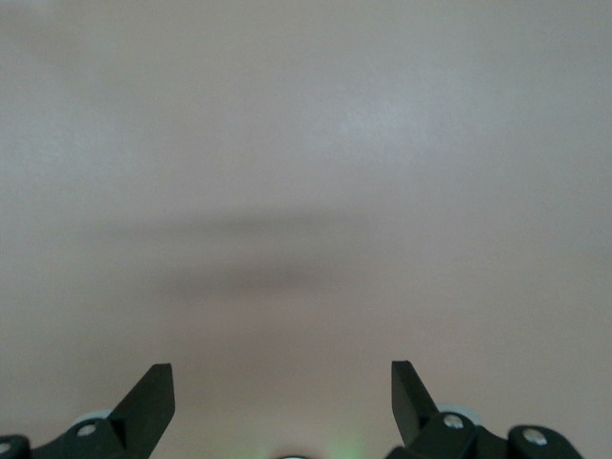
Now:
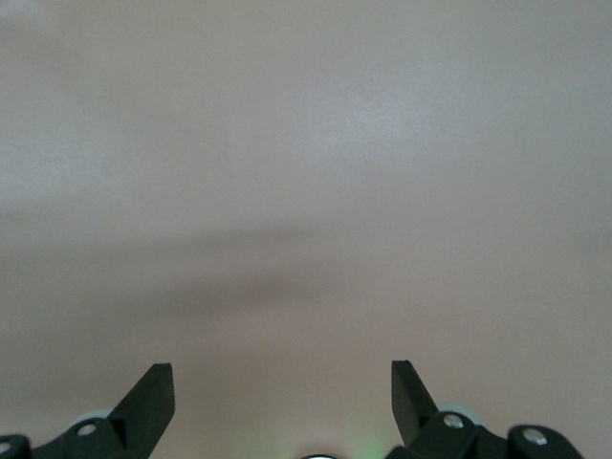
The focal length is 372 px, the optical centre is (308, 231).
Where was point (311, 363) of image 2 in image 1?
[293, 365]
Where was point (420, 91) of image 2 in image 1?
[418, 97]
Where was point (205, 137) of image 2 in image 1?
[197, 132]
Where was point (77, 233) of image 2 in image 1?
[67, 222]
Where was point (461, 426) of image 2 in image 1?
on the gripper
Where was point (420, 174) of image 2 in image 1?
[413, 182]
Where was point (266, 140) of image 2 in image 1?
[259, 139]
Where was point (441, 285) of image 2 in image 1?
[428, 296]
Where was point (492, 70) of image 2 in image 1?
[494, 80]
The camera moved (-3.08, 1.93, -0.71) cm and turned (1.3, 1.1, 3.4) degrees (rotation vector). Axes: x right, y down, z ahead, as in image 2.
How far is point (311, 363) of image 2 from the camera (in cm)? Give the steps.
In image 1: (293, 365)
Lens distortion: small
Without the rotation = (293, 365) rotated by (-1.3, -1.1, -3.4) degrees = (294, 376)
Parallax in x = 294 - 311 = -17 px
Pixels from centre = 294 - 308 = -14 px
Depth = (focal length * move right - pixels from centre * move ahead) / parallax = (372 * (-3.08) - (-14) * (-0.71)) / (-17) = (-1145.76 - 9.94) / (-17) = -1155.7 / (-17) = 68.0 cm
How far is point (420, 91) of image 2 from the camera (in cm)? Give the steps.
In image 1: (418, 97)
Lens distortion: small
Without the rotation = (418, 97) rotated by (-1.3, -1.1, -3.4) degrees = (402, 101)
Parallax in x = 402 - 420 = -18 px
Pixels from centre = 402 - 308 = 94 px
Depth = (focal length * move right - pixels from centre * move ahead) / parallax = (372 * (-3.08) - 94 * (-0.71)) / (-18) = (-1145.76 - (-66.74)) / (-18) = -1079.02 / (-18) = 59.9 cm
